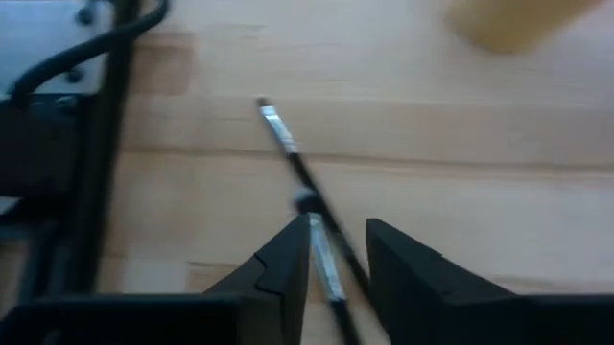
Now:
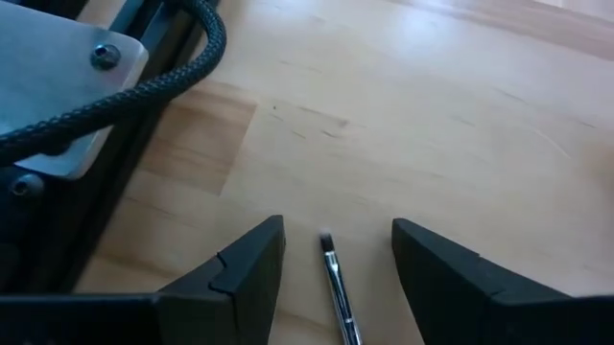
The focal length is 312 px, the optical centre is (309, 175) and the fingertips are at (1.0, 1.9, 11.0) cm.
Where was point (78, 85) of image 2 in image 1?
[72, 37]
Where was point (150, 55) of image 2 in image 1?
[116, 11]
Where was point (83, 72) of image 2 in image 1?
[71, 27]
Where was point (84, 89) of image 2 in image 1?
[76, 36]
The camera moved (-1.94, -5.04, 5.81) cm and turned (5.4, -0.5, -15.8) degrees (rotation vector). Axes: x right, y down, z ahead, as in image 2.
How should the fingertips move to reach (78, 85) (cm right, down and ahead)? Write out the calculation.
In image 1: (72, 37)
Lens distortion: small
Corrected for the turn = (72, 37) rotated by (-5.4, 0.5, 15.8) degrees = (127, 16)
Parallax in y = 16 - 85 = -69 px
Pixels from centre = 16 - 175 = -159 px
Depth = (focal length * move down - pixels from centre * move ahead) / parallax = (312 * (-5.04) - (-159) * 5.81) / (-69) = (-1572.48 - (-923.79)) / (-69) = -648.69 / (-69) = 9.4 cm
Right of the camera = (x - centre x) * depth / focal length = (78 - 309) * 9.4 / 312 = -7.0 cm
Down from the camera = (y - centre y) * depth / focal length = (85 - 175) * 9.4 / 312 = -2.7 cm
Offset = (right, down, depth) - fingertips = (-7.0, -2.7, 9.4) - (1.0, 1.9, 11.0) = (-8.0, -4.6, -1.6) cm
Between the fingers? no
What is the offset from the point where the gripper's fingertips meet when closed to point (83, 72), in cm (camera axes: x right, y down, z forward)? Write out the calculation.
In image 1: (71, 27)
Lens distortion: small
Corrected for the turn = (71, 27) rotated by (-5.4, 0.5, 15.8) degrees = (129, 7)
Parallax in y = 7 - 72 = -65 px
Pixels from centre = 7 - 175 = -168 px
Depth = (focal length * move down - pixels from centre * move ahead) / parallax = (312 * (-5.04) - (-168) * 5.81) / (-65) = (-1572.48 - (-976.08)) / (-65) = -596.4 / (-65) = 9.2 cm
Right of the camera = (x - centre x) * depth / focal length = (83 - 309) * 9.2 / 312 = -6.7 cm
Down from the camera = (y - centre y) * depth / focal length = (72 - 175) * 9.2 / 312 = -3.0 cm
Offset = (right, down, depth) - fingertips = (-6.7, -3.0, 9.2) - (1.0, 1.9, 11.0) = (-7.7, -4.9, -1.8) cm
Between the fingers? no
